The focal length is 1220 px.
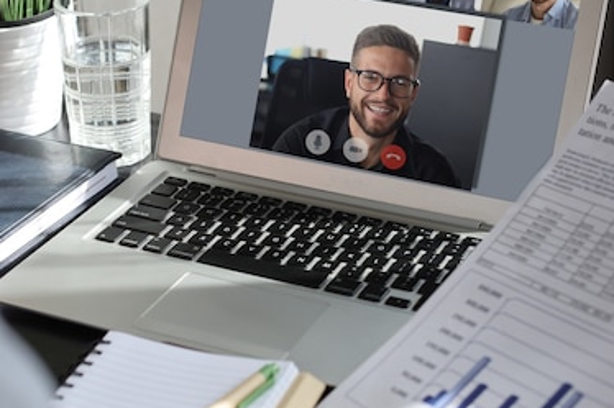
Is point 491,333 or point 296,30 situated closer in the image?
point 491,333

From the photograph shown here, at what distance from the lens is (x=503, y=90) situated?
3.87 feet

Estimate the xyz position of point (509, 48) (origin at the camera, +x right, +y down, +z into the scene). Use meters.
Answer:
(0.19, -0.15, 1.18)

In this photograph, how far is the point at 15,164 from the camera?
1280 mm

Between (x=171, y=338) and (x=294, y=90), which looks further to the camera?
(x=294, y=90)

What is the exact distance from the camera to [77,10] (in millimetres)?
1438

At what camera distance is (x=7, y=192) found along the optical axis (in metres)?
1.22

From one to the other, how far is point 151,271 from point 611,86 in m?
0.44

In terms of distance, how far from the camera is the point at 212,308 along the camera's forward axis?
3.50 ft

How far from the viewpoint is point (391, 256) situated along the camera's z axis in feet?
3.76

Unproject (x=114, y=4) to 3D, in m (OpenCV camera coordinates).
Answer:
(-0.23, -0.24, 1.43)

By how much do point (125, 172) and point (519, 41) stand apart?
0.46 meters

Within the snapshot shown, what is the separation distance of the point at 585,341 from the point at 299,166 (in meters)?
0.46

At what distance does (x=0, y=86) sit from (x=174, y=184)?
258mm

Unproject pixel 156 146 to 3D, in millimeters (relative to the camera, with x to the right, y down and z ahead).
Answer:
(-162, -62, 1313)

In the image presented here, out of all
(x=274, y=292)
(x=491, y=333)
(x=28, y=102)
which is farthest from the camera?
(x=28, y=102)

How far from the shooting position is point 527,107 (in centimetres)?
118

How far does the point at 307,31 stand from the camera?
1.24m

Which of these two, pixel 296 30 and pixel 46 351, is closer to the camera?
pixel 46 351

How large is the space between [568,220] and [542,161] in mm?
254

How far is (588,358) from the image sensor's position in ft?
2.81

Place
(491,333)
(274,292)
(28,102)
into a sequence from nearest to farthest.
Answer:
(491,333) < (274,292) < (28,102)

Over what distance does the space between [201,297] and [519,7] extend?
42 centimetres
